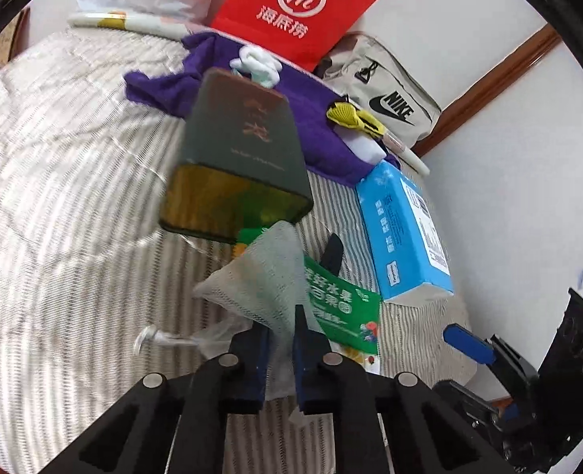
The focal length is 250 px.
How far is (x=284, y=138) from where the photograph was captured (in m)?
0.15

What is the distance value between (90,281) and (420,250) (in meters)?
0.26

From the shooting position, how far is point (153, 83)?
0.15 metres

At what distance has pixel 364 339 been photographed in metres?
0.15

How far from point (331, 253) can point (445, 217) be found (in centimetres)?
63.2

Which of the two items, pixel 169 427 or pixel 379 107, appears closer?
pixel 169 427

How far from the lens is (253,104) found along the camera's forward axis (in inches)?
5.82

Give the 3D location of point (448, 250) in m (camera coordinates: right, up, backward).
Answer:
(0.374, -0.027, -0.497)

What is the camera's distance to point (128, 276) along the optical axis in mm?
113

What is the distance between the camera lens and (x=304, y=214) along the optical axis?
5.71 inches

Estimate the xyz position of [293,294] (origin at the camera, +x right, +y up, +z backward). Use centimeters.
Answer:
(0.1, -2.4, -10.1)

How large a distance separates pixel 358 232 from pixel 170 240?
19.7cm

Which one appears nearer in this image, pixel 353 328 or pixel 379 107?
pixel 353 328

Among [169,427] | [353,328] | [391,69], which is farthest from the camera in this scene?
[391,69]

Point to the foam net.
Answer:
[266, 280]

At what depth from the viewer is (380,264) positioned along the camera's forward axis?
0.24 meters

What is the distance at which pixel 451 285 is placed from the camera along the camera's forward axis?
230 millimetres

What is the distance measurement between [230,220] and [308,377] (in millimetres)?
99
